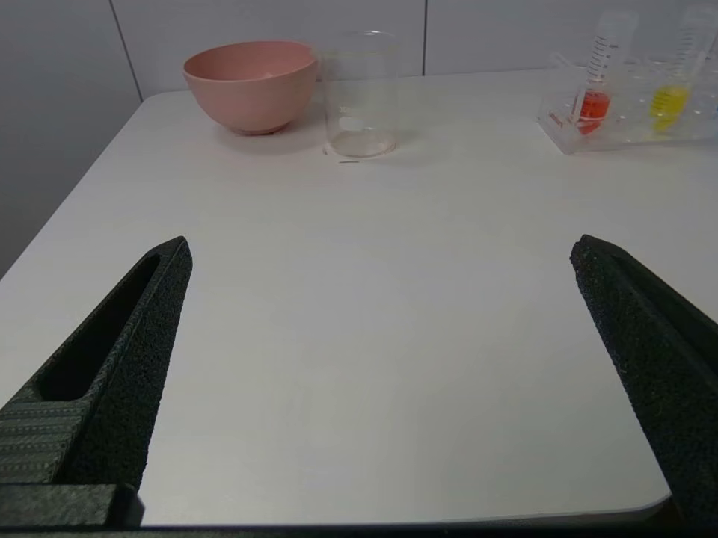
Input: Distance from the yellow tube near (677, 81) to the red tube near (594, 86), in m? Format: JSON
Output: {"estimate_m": 0.087}
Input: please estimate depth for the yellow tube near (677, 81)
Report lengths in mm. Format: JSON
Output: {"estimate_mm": 465}
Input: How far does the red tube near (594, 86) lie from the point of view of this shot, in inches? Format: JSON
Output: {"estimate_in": 17.8}
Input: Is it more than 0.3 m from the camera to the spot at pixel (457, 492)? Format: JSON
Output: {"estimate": false}
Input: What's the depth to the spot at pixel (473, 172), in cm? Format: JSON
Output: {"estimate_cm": 45.5}
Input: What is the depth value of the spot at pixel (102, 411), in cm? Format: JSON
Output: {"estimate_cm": 7.3}
